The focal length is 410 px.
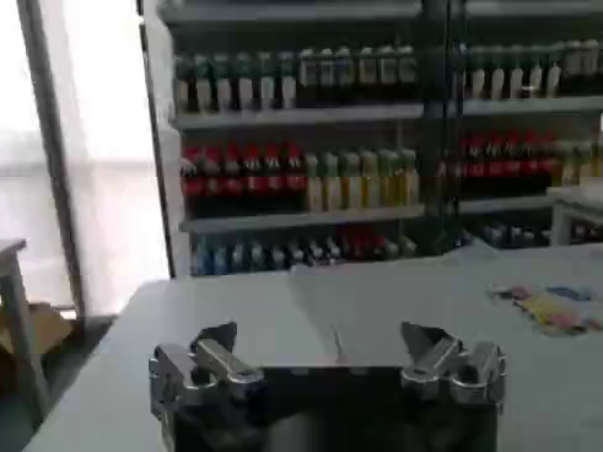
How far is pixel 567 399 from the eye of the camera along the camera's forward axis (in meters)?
0.357

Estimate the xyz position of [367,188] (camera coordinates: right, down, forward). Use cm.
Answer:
(24.0, -13.6, 148.0)

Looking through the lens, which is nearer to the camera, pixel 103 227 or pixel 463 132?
pixel 463 132

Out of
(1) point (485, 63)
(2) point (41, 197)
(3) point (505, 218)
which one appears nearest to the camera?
(1) point (485, 63)

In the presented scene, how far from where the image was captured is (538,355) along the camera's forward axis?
426mm

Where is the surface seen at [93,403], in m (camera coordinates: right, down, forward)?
(-0.200, 0.171, 0.384)

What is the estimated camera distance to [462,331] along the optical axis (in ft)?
1.592

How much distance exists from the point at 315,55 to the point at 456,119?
0.529 m

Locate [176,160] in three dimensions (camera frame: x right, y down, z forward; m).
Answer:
(-0.448, -0.235, 1.447)

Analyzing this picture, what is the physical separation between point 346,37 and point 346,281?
49.67 inches

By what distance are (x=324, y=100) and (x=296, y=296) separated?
1.029 metres

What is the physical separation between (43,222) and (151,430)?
1.999 metres

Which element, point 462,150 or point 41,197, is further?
point 41,197

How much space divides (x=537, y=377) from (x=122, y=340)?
0.466 meters

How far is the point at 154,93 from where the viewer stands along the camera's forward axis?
1.231m

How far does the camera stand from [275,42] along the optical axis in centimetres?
159.7

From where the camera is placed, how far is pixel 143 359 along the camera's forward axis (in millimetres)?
458

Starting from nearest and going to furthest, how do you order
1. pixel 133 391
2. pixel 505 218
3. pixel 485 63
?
pixel 133 391 < pixel 485 63 < pixel 505 218

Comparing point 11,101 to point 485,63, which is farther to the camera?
point 11,101

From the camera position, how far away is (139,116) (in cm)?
190.6

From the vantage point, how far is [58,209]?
1.931 m

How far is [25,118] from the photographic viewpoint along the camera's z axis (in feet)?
6.126

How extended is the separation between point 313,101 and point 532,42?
40.48 inches
